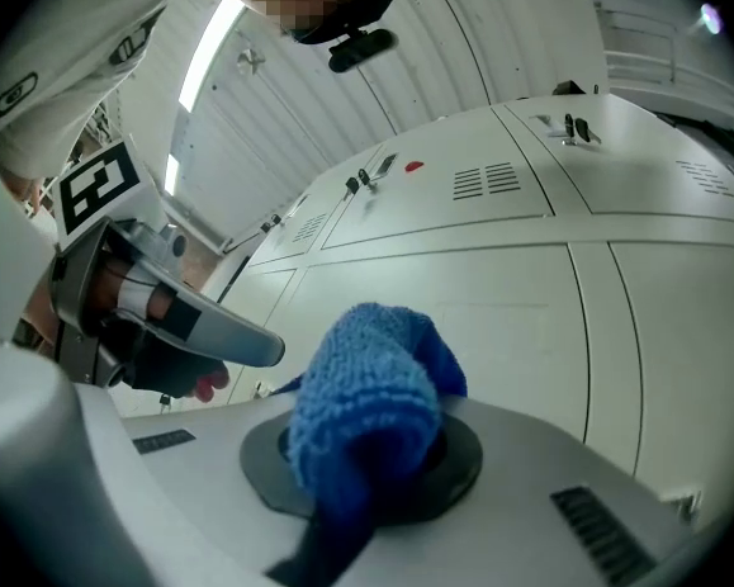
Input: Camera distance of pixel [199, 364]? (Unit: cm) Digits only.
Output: 9.8
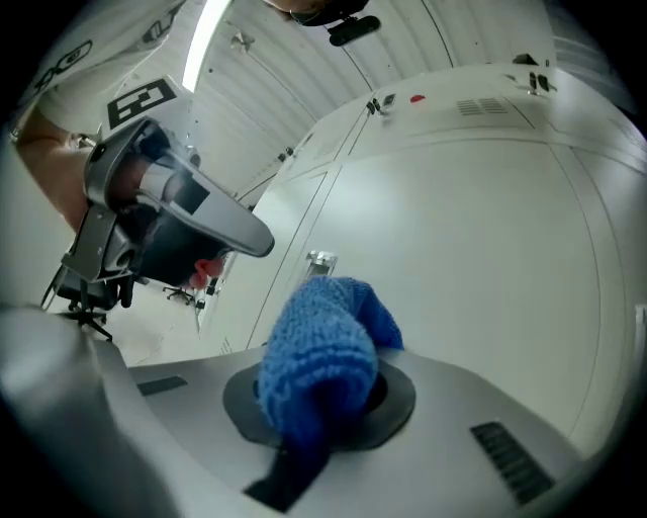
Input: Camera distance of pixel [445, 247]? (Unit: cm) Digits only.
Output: 8.8
